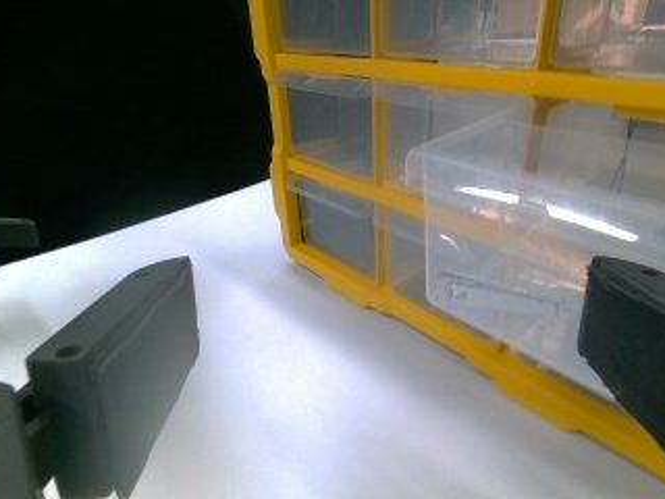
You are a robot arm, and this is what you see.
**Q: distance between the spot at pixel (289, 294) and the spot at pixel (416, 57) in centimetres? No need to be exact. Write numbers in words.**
Twenty-five centimetres.

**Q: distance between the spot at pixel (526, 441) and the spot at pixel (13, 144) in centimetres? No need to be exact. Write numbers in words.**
Ninety-seven centimetres.

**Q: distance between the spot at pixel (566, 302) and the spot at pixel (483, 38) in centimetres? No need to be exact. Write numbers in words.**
Sixteen centimetres.

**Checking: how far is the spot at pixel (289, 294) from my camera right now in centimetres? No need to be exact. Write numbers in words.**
Forty-five centimetres.

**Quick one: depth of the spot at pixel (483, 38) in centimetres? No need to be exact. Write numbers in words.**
Twenty-five centimetres.

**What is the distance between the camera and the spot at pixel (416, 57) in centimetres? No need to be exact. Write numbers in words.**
Twenty-nine centimetres.

